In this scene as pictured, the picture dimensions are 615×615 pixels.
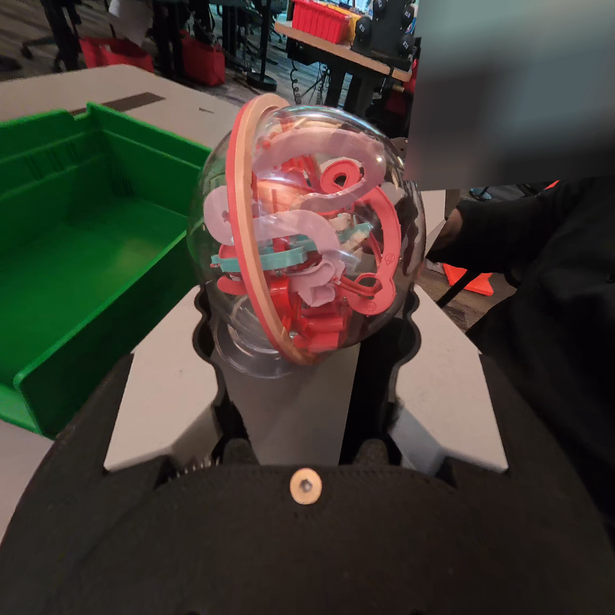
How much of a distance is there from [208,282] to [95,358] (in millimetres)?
114

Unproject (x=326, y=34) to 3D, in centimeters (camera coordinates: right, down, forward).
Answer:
(9.7, -141.3, 133.3)

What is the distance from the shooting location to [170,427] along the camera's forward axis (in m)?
0.063

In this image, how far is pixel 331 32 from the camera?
1.322 meters

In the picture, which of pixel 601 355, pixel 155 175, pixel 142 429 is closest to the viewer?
pixel 142 429

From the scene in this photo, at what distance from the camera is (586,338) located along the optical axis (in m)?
0.236

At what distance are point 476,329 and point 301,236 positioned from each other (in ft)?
1.259

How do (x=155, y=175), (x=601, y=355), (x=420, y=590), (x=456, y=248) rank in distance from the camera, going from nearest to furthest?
(x=420, y=590) < (x=601, y=355) < (x=155, y=175) < (x=456, y=248)

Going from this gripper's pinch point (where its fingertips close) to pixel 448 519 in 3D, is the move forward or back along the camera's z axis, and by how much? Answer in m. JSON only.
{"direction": "back", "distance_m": 0.107}

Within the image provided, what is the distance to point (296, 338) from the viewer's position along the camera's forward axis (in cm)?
11.9

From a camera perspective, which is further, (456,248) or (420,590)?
(456,248)

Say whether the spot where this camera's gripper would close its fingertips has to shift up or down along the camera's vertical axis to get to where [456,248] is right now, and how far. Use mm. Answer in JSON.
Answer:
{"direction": "up", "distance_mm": 74}

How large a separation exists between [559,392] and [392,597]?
0.964ft

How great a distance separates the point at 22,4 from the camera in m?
2.944

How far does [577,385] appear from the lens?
227mm

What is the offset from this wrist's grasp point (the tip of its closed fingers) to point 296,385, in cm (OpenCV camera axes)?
(-1.1, 9.4, 10.7)

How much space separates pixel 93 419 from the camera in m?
0.065

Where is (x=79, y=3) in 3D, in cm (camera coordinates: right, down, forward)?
(-178.2, -238.2, 202.1)

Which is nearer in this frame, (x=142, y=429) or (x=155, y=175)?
(x=142, y=429)

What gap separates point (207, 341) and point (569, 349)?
12.78 inches

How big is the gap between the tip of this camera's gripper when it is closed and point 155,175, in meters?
0.315

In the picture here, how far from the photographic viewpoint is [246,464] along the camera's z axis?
55 millimetres

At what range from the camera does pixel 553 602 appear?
0.038m

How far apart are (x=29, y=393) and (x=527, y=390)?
1.257 ft

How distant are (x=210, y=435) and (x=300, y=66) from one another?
17.909 ft

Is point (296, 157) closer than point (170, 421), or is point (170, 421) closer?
point (170, 421)

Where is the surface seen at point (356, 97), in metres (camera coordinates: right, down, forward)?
(0.387, -1.679, 2.060)
